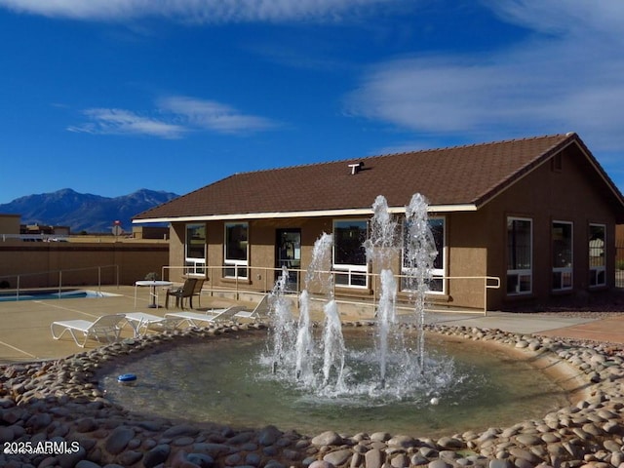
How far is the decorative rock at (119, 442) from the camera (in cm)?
460.9
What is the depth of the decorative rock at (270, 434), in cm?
473.8
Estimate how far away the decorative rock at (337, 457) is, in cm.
432.8
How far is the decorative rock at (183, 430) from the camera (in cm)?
487.1
